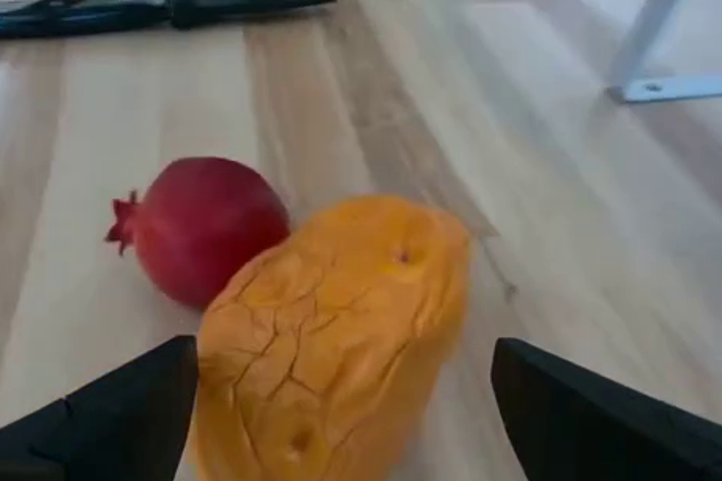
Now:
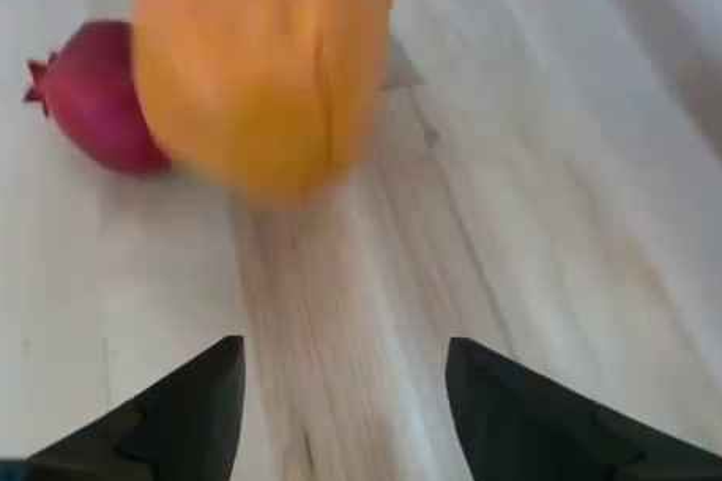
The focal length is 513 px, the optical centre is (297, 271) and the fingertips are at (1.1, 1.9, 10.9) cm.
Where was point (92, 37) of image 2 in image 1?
[185, 172]
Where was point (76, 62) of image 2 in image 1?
[165, 197]
